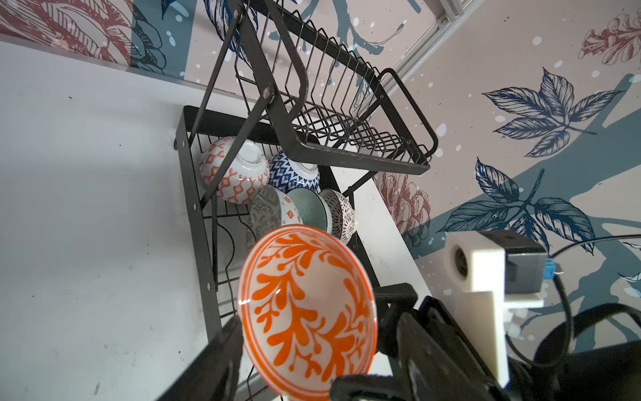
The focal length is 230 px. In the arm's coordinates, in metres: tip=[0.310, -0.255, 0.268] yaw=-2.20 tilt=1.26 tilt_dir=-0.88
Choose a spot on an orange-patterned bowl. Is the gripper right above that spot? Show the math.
Orange-patterned bowl: pixel (305, 297)
Spot straight below the gripper: (179, 370)
Gap right in the picture ≈ 0.045 m
Gap up in the picture ≈ 0.037 m
Picture right, in the arm's axes = (cos(yaw), sin(yaw)) = (cos(-2.20), sin(-2.20)) = (-0.589, -0.808)
Picture up, in the arm's axes = (-sin(yaw), cos(yaw)) = (0.808, -0.589)
Move = gap right · picture right + gap up · picture up = 0.045 · (-0.589, -0.808) + 0.037 · (0.808, -0.589) = (0.003, -0.058) m
Goal = tip + move = (0.310, -0.255) + (0.003, -0.058) = (0.313, -0.313) m
Length of the move = √(0.003² + (-0.058)²) = 0.058 m
Lined up (within 0.02 m)? 0.058 ≥ 0.02, so no
